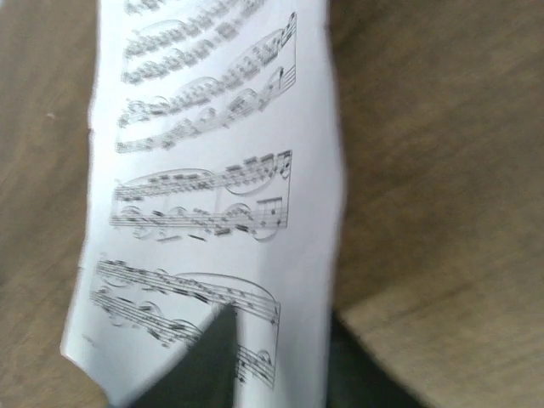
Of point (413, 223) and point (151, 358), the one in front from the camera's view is point (413, 223).
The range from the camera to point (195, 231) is 16.8cm.
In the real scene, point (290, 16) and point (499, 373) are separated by 16.5cm, point to point.
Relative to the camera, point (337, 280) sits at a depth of 13.7cm.
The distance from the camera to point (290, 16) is 15.4cm.
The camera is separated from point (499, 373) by 10.9cm.
